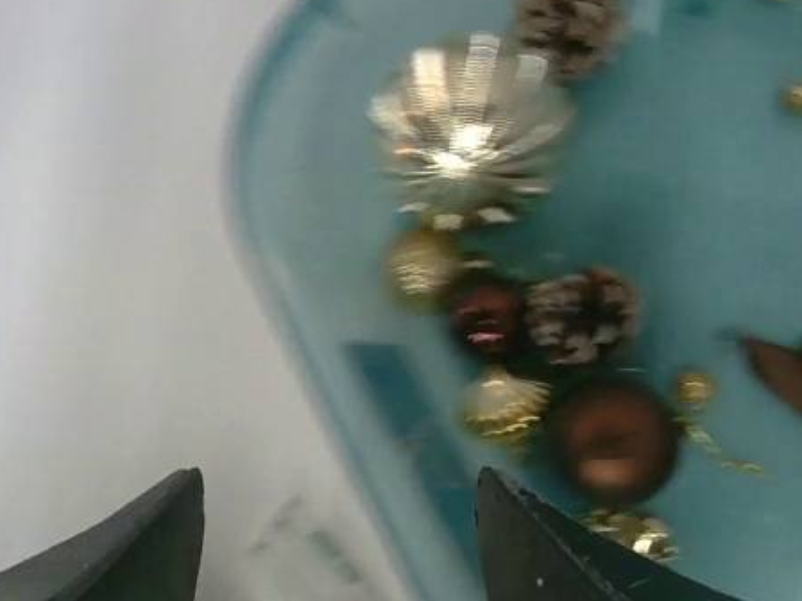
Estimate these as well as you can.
I'm about to grab the dark ball at (x=614, y=433). How wide is it? Report lengths in cm. -> It's about 4.5cm across.
How far is it from the teal tray at (x=754, y=219) over to the dark ball at (x=614, y=433)? Report lengths in cm. -> About 10.2cm apart.
The teal tray at (x=754, y=219) — depth? Report lengths in cm. -> Estimated at 25.9cm.
